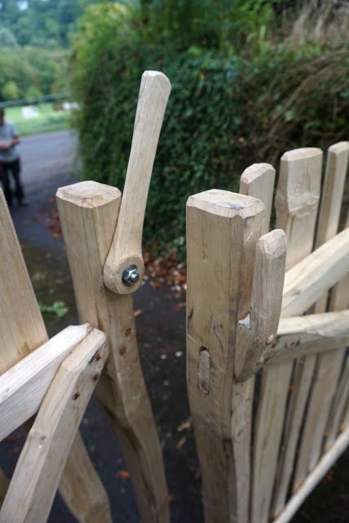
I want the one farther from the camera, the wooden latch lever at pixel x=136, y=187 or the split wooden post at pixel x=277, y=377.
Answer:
split wooden post
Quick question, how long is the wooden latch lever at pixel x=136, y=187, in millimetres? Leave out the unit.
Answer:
301
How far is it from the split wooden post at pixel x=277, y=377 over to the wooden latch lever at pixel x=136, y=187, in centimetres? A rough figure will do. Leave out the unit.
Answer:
47
